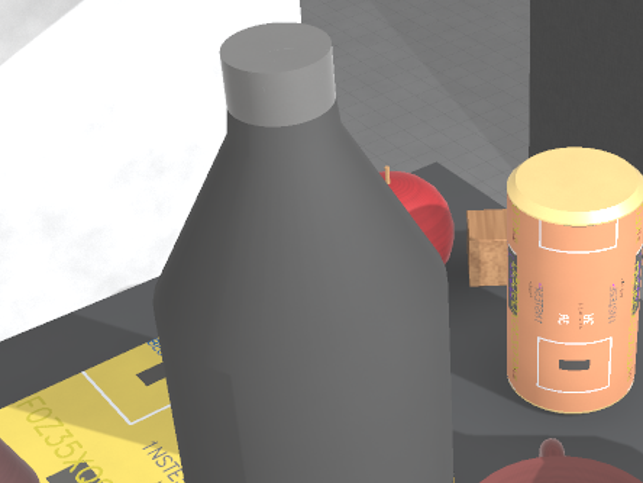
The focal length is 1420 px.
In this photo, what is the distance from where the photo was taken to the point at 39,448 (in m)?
0.71

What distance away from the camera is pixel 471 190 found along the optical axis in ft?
2.93

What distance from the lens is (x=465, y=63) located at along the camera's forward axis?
2697 millimetres

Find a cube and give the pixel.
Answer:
(487, 247)

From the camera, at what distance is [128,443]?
2.313 feet

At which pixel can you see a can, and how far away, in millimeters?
(574, 277), 659 millimeters

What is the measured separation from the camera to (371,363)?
39.0cm

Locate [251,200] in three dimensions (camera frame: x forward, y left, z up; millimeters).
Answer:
(384, 19, 11)

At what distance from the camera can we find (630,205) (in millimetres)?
649

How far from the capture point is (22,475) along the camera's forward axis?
1.767 feet

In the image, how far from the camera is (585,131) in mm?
2127
